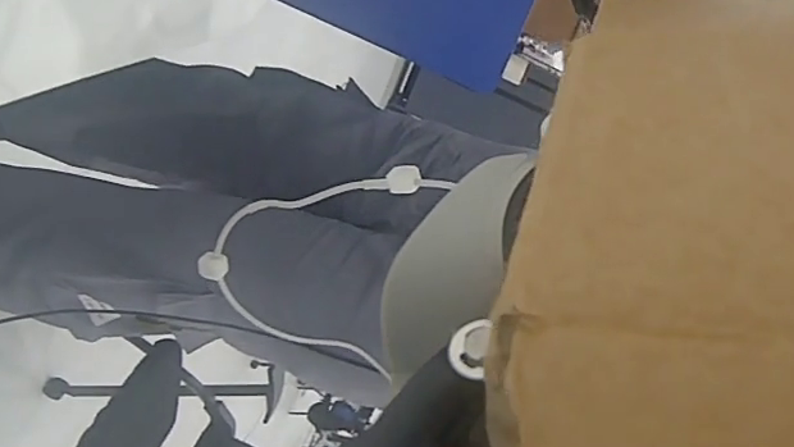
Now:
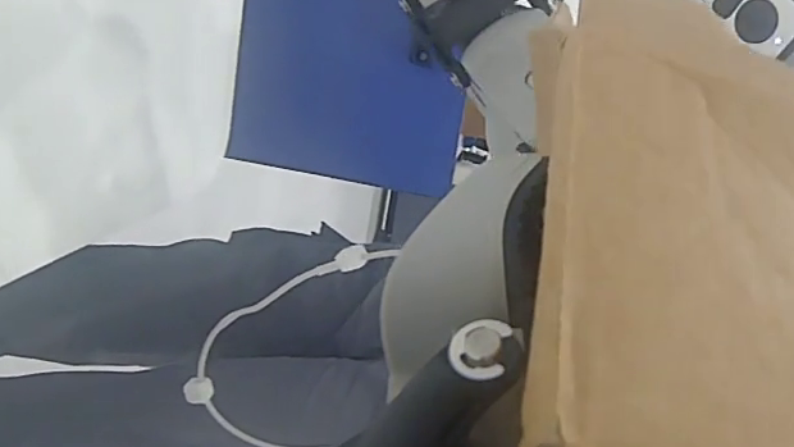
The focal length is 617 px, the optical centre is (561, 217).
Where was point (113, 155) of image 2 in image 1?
out of view
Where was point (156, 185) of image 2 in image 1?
[198, 25]
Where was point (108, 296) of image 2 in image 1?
[119, 108]
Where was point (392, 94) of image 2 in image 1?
out of view
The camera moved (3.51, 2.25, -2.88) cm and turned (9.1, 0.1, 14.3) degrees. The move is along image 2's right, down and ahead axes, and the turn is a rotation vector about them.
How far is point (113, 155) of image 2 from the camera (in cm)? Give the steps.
Match in image 1: out of view, so can't triangulate
Depth by eye ≈ 36.7 cm
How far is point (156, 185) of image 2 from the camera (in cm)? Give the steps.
Match in image 1: (198, 25)
Lens distortion: too large to triangulate
Depth by eye ≈ 42.5 cm
